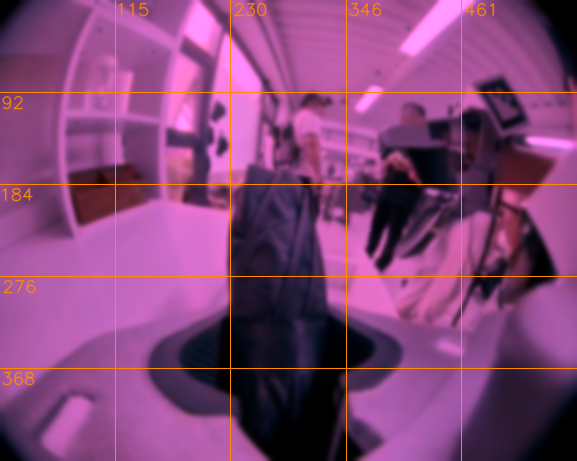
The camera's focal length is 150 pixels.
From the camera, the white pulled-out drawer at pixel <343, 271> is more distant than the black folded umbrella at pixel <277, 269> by 277 mm.
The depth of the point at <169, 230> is 256 mm.
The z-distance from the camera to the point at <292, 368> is 69 mm.
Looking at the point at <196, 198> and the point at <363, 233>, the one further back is the point at <363, 233>.
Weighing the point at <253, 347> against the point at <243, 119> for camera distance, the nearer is the point at <253, 347>.
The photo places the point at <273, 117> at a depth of 3042 mm.
